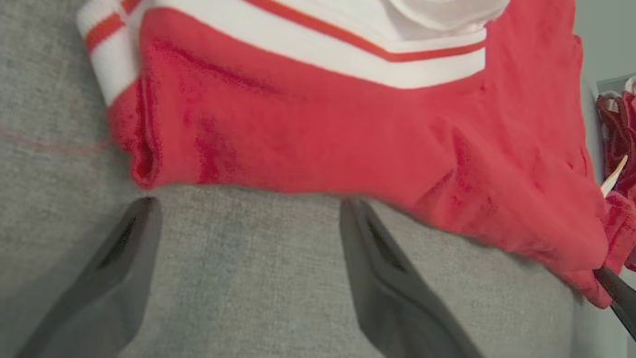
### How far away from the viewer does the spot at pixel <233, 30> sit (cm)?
10.4 cm

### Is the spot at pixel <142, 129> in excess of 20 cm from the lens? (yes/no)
no

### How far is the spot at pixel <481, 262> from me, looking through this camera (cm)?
24.1 cm

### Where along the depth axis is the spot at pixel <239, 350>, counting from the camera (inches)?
4.9 in

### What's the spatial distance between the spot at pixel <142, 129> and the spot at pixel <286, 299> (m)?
0.072 m

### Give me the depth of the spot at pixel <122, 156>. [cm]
9.9 cm

